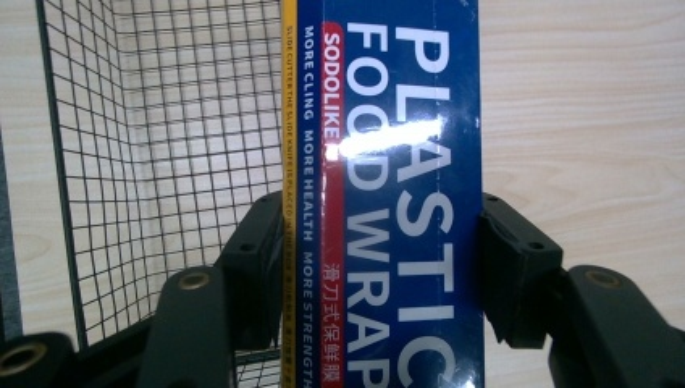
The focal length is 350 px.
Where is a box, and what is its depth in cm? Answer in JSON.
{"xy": [383, 317], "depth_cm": 8.3}
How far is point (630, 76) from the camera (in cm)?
28.2
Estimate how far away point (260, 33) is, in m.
0.253
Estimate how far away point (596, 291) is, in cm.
6.4
